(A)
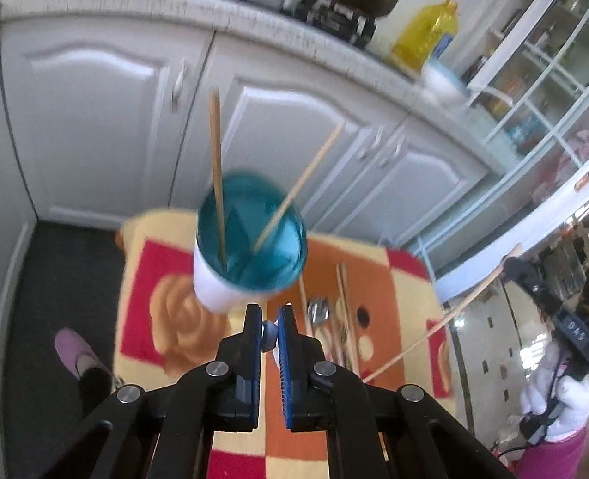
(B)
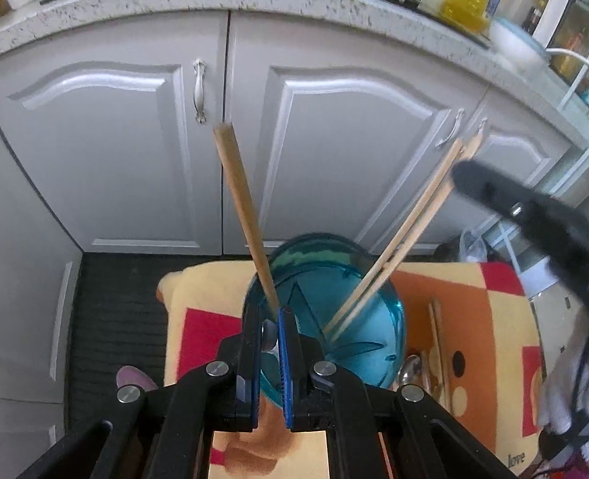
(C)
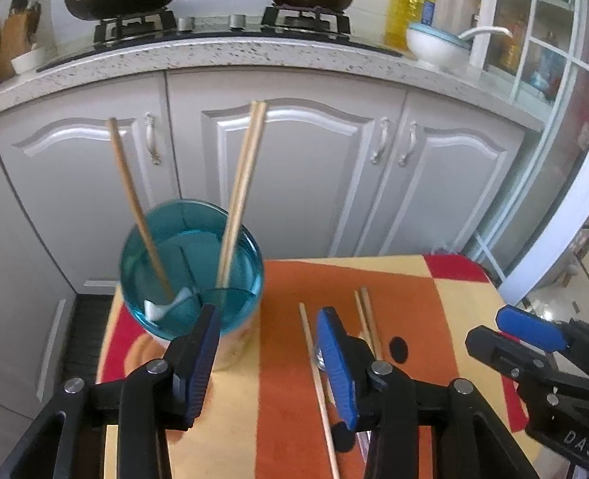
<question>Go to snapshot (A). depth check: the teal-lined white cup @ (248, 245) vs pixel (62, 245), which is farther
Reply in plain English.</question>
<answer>That would be pixel (62, 245).</answer>
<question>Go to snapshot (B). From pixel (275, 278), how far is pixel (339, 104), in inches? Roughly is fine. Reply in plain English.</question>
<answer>Best guess: 13 inches.</answer>
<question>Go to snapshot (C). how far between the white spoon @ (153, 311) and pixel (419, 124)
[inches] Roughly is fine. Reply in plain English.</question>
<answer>I get 23 inches.</answer>
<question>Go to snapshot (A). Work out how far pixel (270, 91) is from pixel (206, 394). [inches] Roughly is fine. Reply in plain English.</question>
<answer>Looks like 21 inches.</answer>
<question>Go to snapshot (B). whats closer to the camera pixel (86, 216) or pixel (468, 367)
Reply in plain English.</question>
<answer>It's pixel (468, 367).</answer>
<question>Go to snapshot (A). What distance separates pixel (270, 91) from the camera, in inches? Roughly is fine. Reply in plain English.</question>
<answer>Roughly 19 inches.</answer>
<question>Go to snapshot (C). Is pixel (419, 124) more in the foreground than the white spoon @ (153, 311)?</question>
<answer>No</answer>
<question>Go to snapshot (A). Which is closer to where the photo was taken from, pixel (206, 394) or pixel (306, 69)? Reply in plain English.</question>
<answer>Pixel (206, 394) is the nearer one.</answer>
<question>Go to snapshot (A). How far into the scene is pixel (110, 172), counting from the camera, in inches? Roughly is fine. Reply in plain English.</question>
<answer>It's roughly 23 inches from the lens.</answer>
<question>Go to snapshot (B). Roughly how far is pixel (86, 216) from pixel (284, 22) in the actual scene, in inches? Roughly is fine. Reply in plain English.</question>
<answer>That's roughly 24 inches.</answer>
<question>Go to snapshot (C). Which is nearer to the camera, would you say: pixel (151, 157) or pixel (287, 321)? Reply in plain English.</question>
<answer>The nearer one is pixel (287, 321).</answer>
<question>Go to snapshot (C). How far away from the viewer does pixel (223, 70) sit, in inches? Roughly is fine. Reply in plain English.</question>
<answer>Approximately 16 inches.</answer>
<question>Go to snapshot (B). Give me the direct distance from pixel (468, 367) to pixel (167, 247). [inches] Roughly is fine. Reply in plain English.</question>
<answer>Roughly 29 inches in a straight line.</answer>
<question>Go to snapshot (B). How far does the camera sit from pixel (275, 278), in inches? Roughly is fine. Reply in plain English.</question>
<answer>Pixel (275, 278) sits about 8 inches away.</answer>
